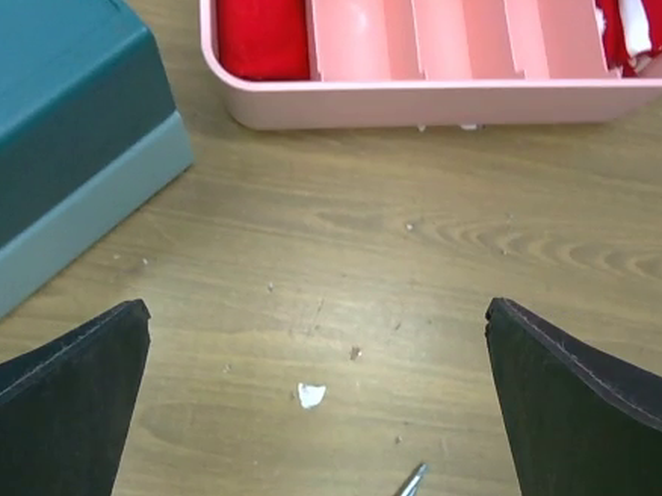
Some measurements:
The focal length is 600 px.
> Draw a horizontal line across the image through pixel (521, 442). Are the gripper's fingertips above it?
yes
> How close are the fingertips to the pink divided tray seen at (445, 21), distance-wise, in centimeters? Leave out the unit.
33.4
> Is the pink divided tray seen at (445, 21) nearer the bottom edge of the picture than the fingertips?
no
